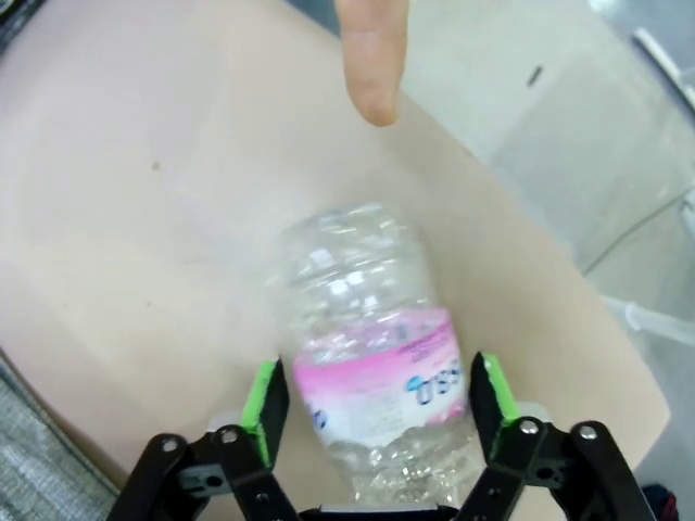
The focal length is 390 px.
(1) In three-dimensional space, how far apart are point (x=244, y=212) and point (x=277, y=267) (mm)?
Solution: Looks like 27 mm.
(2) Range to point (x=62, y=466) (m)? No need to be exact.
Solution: Point (x=62, y=466) sits about 0.15 m away.
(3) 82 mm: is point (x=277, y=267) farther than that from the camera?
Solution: yes
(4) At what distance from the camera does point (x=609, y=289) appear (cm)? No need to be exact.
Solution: Maybe 105 cm.
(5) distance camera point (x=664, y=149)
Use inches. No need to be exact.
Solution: It's about 40 in away.
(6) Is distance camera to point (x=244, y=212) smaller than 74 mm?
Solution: no
